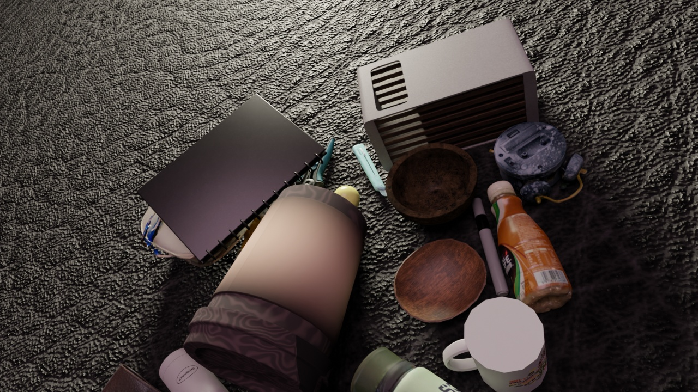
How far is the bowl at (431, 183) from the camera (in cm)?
67.8
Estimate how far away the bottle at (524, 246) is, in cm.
59.3
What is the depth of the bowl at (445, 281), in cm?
61.7
